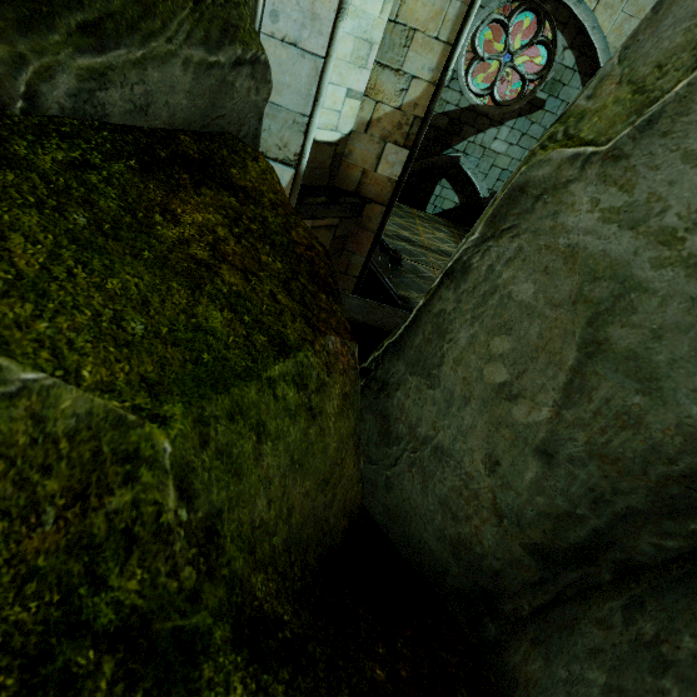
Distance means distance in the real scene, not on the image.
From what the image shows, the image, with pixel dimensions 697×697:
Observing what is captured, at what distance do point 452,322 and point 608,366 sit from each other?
1.74 ft

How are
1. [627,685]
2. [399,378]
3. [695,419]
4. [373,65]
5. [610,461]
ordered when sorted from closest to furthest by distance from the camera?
[627,685] → [695,419] → [610,461] → [399,378] → [373,65]

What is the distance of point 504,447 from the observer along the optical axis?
127cm

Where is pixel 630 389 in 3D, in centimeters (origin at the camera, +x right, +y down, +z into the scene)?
(70, 10, 100)

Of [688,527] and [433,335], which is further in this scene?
[433,335]

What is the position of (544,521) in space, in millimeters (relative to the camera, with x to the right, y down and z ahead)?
(568, 497, 1187)

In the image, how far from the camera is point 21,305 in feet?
2.48

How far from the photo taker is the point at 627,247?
3.27ft

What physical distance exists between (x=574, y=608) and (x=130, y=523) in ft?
3.72

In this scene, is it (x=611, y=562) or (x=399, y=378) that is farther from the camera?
(x=399, y=378)

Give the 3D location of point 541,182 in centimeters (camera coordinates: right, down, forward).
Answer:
(57, -49, 116)

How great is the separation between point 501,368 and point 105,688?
45.7 inches

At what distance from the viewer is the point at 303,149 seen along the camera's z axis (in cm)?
423

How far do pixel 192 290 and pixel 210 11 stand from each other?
1.12m

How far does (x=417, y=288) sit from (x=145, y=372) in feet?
29.5

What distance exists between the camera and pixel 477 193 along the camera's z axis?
13.9 m

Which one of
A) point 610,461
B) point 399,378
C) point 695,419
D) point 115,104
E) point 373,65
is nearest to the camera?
point 695,419

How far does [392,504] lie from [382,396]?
0.48 m

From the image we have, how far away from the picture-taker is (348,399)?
1.48 m

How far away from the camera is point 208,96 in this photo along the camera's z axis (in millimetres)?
1521

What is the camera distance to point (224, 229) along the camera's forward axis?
1.30 m

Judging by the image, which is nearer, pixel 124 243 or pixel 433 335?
pixel 124 243

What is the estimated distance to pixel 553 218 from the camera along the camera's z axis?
1141mm
